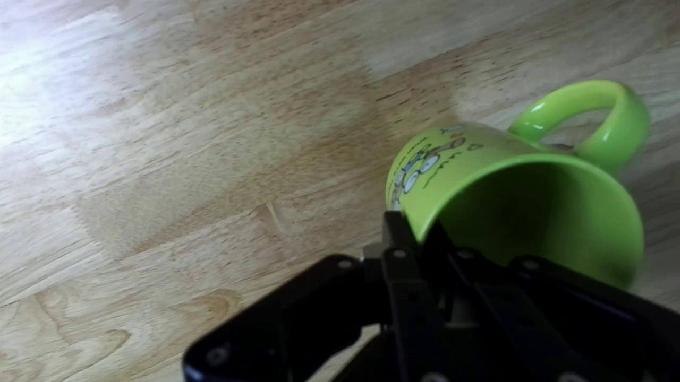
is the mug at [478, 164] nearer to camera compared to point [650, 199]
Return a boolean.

true

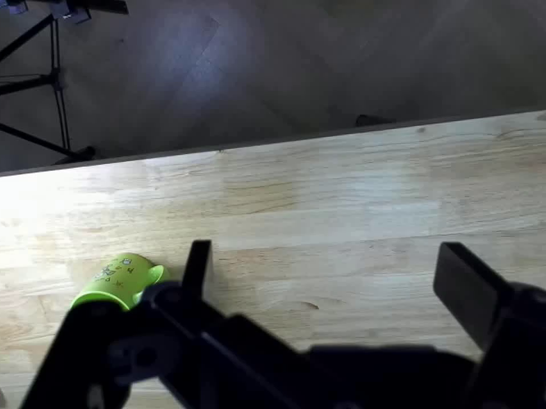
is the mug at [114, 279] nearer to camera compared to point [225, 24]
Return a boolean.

true

